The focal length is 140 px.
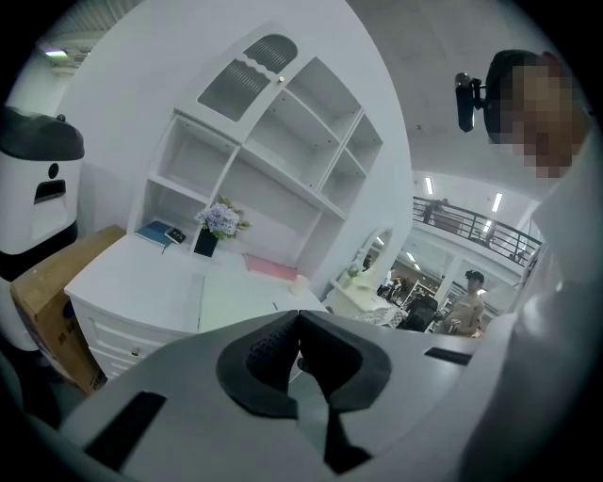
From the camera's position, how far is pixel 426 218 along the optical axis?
129.60 inches

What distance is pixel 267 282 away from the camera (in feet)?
2.293

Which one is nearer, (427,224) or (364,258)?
(364,258)

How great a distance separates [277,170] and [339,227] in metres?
0.505

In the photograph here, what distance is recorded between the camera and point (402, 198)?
1531 mm

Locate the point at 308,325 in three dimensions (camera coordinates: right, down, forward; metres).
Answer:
(0.008, 0.059, 0.091)

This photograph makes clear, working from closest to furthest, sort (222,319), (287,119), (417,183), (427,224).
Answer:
(222,319), (287,119), (427,224), (417,183)

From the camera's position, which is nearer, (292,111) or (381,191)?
(292,111)

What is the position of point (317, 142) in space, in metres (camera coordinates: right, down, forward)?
(0.118, -0.575, 0.723)

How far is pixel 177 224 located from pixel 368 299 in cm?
173.2

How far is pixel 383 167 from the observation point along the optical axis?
115.1cm

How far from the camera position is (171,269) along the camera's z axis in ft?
1.263

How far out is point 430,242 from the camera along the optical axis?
314.1cm

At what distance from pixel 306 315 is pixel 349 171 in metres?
0.989

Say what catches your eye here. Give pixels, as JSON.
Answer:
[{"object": "open shelf", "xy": [285, 167]}]

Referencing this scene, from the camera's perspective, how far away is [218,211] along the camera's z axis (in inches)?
18.38

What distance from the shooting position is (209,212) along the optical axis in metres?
0.460

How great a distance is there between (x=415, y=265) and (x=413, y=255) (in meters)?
0.456
